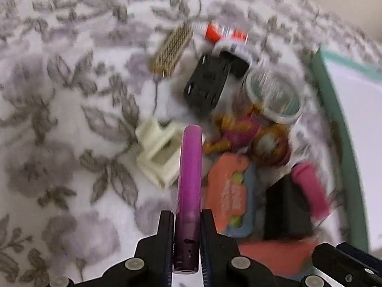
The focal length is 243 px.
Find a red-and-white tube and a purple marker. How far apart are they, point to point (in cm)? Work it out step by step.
Red-and-white tube: pixel (225, 33), depth ≈ 27.3 cm
Purple marker: pixel (190, 183), depth ≈ 11.3 cm
Gap across the image ≈ 17.3 cm
Depth gap = 27.3 - 11.3 = 16.0 cm
Distance = √(gap across the image² + depth gap²) = √(17.3² + 16.0²) = 23.6 cm
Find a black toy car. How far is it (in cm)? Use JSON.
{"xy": [207, 79], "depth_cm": 23.2}
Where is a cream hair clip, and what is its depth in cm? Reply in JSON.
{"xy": [158, 148], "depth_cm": 19.6}
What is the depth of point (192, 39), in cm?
28.3
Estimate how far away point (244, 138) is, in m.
0.207
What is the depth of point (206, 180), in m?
0.214
